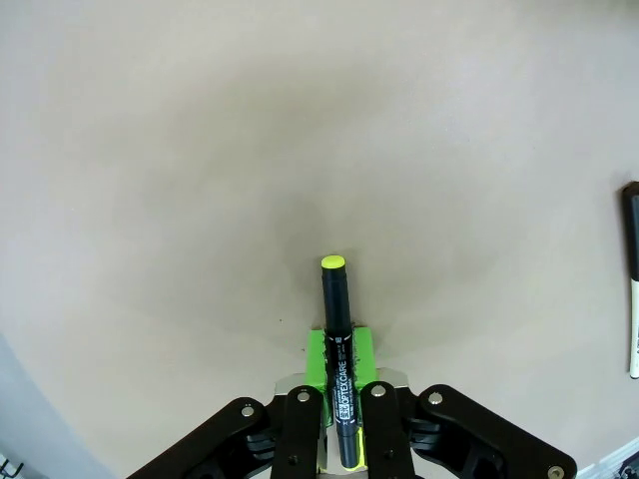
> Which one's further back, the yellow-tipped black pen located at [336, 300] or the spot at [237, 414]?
The yellow-tipped black pen located at [336, 300].
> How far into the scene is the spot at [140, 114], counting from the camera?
125 millimetres.
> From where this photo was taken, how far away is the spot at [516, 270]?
141 millimetres.
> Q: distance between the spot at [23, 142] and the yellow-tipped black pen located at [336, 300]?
168 millimetres.
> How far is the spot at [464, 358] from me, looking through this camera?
158 millimetres.
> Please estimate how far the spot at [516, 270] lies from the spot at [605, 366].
111 millimetres.
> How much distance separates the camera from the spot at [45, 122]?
127 millimetres.
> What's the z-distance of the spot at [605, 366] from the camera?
160 millimetres.
